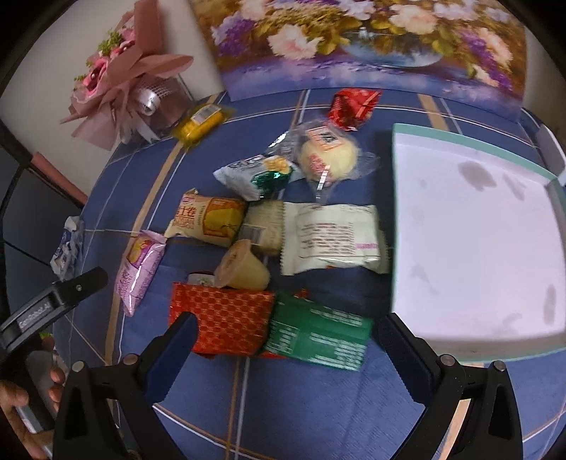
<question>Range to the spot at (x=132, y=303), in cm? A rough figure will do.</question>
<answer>20 cm</answer>
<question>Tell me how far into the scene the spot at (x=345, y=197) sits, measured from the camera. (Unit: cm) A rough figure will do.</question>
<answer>21 cm</answer>
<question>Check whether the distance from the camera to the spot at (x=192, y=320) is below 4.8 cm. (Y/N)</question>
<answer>N</answer>
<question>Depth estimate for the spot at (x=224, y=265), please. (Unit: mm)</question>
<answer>180 mm</answer>
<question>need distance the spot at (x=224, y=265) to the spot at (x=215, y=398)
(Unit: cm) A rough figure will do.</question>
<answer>13 cm</answer>
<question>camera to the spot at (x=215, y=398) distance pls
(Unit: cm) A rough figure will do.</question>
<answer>16 cm</answer>
